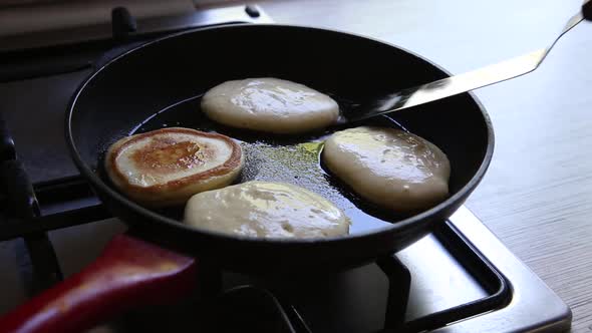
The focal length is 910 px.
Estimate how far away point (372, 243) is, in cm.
50.8
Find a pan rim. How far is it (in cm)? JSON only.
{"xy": [269, 240], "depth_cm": 49.9}
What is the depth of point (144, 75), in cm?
74.2
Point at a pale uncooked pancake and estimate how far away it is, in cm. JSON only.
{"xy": [265, 211], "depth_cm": 59.0}
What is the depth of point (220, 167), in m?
0.65
